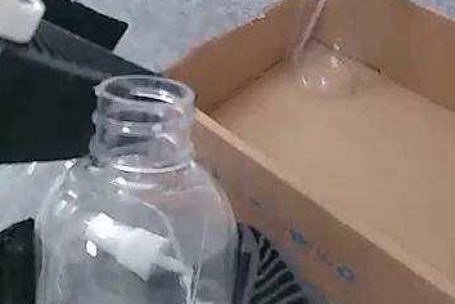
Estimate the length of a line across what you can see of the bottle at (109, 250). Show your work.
True size ≈ 4.0 cm
Endpoints: (40, 247), (234, 258)
Size in the image = √((234 - 40)² + (258 - 247)²) = 194 px
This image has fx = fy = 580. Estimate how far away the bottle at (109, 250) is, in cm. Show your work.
Depth = focal length · true size / size in the image = 580 · 4.0 / 194 = 12.0 cm
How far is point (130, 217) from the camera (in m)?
0.112
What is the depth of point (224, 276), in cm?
12.1
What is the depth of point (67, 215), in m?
0.117
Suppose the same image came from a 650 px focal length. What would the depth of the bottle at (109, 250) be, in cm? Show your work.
Depth = focal length · true size / size in the image = 650 · 4.0 / 194 = 13.4 cm
